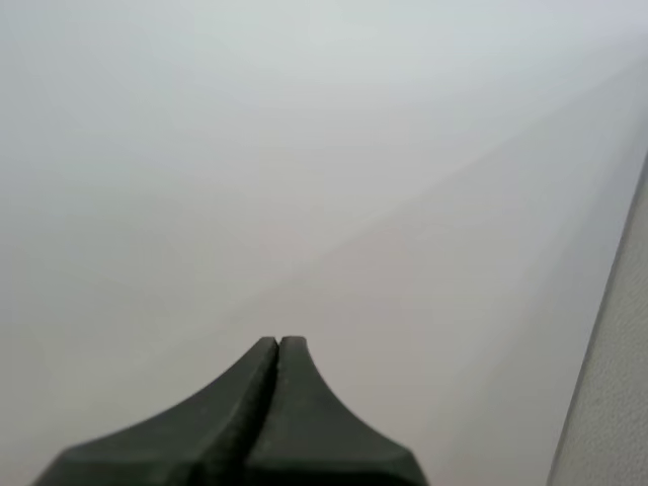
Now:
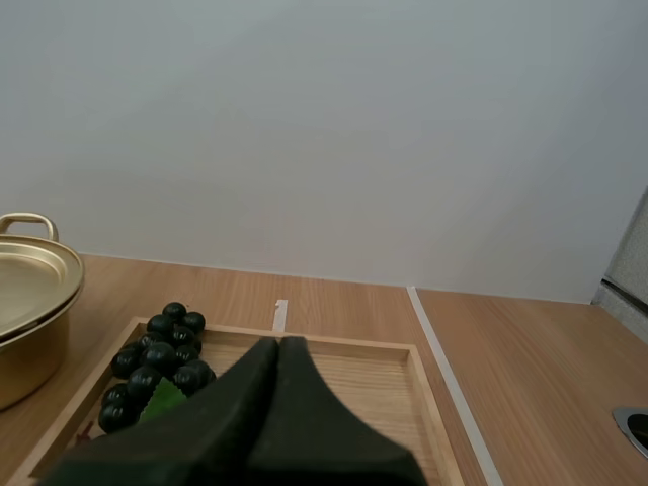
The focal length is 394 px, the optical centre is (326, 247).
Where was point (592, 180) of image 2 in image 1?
[510, 442]
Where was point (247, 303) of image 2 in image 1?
out of view
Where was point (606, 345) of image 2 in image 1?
out of view
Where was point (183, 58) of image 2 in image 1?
[75, 391]
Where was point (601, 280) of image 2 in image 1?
out of view
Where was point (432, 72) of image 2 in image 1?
[341, 377]
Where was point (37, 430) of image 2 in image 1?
out of view
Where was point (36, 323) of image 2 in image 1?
out of view
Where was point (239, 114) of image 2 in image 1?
hidden
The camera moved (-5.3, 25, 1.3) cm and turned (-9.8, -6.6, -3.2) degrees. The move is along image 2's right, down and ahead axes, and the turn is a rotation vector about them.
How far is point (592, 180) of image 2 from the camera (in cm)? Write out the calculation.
In image 1: (510, 442)
Lens distortion: small
With the camera's turn undone = (510, 442) rotated by (9.8, 6.6, 3.2) degrees = (544, 383)
Disparity in y = 383 - 180 = 203 px
Pixels from centre = 383 - 247 = 136 px
Depth = (focal length * move down - pixels from centre * move ahead) / disparity = (394 * 25 - 136 * 1.3) / 203 = (9850 - 176.8) / 203 = 9673.2 / 203 = 47.7 cm
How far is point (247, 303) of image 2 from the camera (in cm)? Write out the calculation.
In image 1: out of view, so can't triangulate
Depth ~ 44.1 cm
